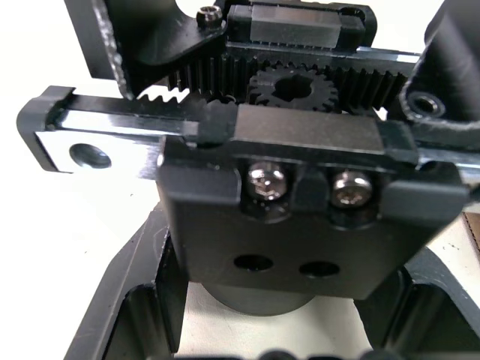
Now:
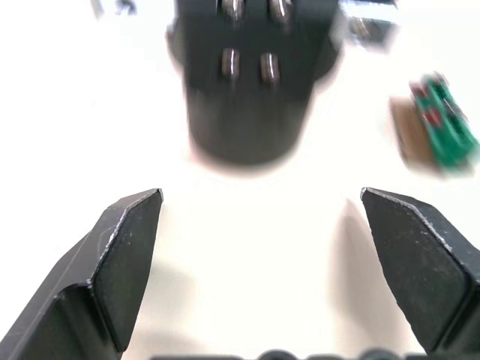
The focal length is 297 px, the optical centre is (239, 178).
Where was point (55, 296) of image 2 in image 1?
on the gripper
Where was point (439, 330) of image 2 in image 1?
on the gripper
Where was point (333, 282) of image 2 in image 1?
out of view
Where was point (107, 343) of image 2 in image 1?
on the gripper
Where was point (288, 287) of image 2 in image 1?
out of view
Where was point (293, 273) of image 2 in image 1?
out of view
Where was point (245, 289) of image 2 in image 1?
out of view
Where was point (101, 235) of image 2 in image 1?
on the gripper
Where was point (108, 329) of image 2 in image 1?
on the gripper
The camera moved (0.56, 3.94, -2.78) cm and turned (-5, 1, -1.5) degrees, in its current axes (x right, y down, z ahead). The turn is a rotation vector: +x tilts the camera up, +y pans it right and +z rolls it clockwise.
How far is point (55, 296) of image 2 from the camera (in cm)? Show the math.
In image 1: it moves with the camera, so can't triangulate
Depth by eye ~ 5.5 cm
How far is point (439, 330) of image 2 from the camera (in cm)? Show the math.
In image 1: it moves with the camera, so can't triangulate
Depth by eye ~ 6.4 cm
